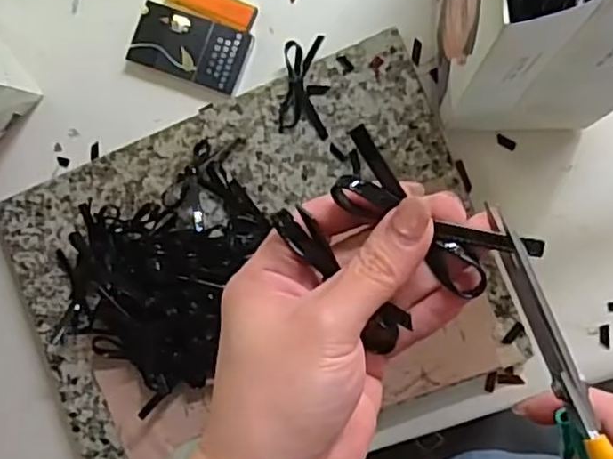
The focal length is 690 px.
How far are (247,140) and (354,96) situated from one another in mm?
94

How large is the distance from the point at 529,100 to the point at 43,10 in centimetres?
42.2

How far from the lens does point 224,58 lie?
0.57 m

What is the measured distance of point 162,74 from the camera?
1.923ft

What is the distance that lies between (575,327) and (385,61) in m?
0.26

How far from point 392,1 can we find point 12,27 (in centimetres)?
33.4

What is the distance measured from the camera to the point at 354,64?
54.8 cm

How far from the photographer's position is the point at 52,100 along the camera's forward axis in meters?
0.61

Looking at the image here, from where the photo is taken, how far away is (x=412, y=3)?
559mm

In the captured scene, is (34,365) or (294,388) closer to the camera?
(294,388)

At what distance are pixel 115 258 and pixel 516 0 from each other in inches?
14.32

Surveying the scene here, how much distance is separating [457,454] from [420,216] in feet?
1.35

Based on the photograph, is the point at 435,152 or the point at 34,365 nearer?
the point at 435,152

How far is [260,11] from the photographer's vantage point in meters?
0.58

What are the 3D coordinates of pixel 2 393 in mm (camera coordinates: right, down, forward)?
(-278, 150, 623)

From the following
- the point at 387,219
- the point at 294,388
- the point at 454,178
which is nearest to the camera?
the point at 294,388

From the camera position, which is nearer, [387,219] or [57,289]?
[387,219]

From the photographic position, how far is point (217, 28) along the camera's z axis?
57.2 cm

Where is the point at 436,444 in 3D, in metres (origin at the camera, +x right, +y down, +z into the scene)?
(0.111, 0.183, 0.594)

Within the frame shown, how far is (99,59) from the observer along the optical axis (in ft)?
1.97

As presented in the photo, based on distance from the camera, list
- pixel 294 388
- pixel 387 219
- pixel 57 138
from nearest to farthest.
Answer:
pixel 294 388
pixel 387 219
pixel 57 138

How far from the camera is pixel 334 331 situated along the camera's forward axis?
0.805 ft

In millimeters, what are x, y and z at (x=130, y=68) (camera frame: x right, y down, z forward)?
(-153, -140, 589)
